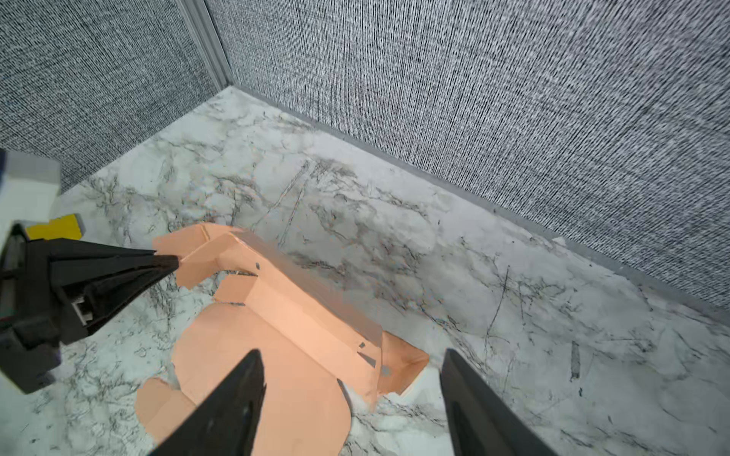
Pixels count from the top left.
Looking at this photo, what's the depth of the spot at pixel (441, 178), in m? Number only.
0.483
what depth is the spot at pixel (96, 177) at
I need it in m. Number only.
0.493
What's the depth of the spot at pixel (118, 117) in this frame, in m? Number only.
0.539
